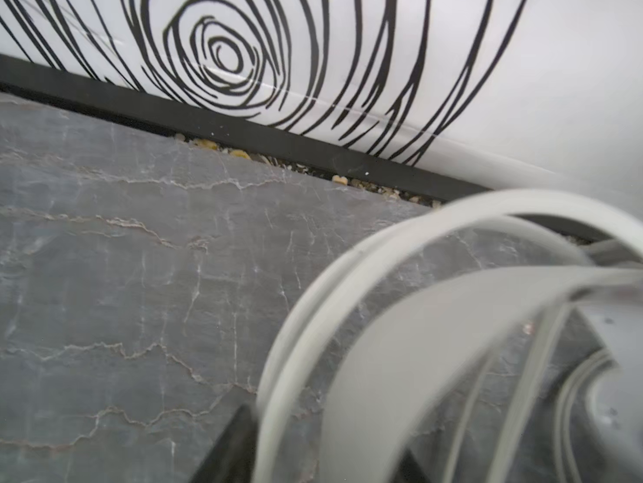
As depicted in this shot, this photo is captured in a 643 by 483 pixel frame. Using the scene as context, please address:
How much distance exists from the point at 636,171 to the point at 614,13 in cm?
11.8

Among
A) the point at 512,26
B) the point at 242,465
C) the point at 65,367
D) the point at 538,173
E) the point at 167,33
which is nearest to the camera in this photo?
the point at 242,465

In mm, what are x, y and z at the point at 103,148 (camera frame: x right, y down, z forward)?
(-122, -48, 158)

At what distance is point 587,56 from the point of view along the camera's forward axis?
0.155 metres

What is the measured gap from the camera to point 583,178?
0.218 meters

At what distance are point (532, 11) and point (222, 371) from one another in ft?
0.700

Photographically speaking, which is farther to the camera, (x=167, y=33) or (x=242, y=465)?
(x=167, y=33)

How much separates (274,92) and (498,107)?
0.140 meters

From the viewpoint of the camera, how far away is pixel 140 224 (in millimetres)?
148

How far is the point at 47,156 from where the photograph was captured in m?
0.150

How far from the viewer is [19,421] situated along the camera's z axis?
4.37 inches

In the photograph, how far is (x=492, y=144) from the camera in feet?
0.675

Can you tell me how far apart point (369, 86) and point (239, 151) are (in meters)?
0.092

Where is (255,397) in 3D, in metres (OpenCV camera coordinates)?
(-0.031, 0.068, 0.133)

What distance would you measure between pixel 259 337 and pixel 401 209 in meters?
0.112

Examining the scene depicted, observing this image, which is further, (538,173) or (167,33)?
(538,173)

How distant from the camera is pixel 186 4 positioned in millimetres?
157

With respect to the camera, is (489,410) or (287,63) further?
(287,63)

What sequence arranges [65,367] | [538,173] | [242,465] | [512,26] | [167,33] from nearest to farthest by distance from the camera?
1. [242,465]
2. [65,367]
3. [512,26]
4. [167,33]
5. [538,173]

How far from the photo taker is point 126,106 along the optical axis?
191 mm

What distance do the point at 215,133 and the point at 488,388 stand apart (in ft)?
0.725

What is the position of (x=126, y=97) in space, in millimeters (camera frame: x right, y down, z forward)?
(-134, -91, 195)

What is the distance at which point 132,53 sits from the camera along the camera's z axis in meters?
0.183
